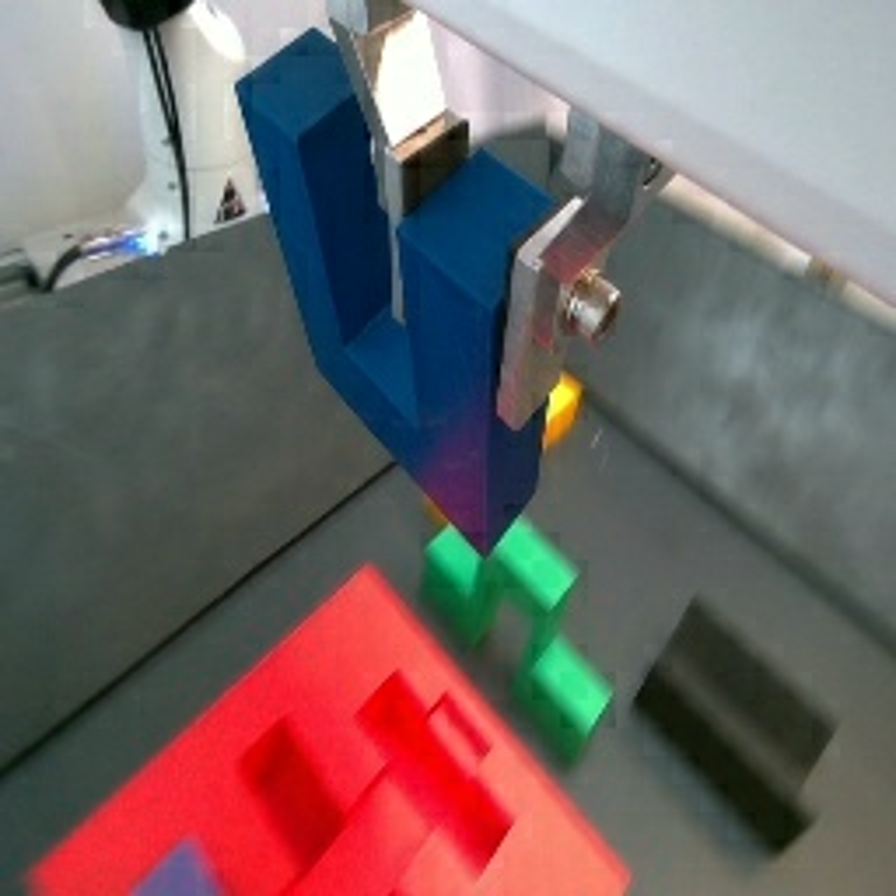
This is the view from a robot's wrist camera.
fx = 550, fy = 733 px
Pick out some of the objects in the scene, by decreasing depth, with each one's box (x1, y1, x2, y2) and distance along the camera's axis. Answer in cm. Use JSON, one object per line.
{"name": "yellow block", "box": [542, 374, 581, 448], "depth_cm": 58.7}
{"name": "black block", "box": [637, 602, 833, 850], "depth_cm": 43.8}
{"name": "green plastic block", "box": [420, 525, 497, 648], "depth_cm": 43.6}
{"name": "green plastic block", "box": [514, 637, 612, 760], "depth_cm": 38.9}
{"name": "green plastic block", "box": [490, 518, 578, 630], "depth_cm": 37.3}
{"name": "red board with slots", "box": [28, 567, 630, 896], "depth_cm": 33.4}

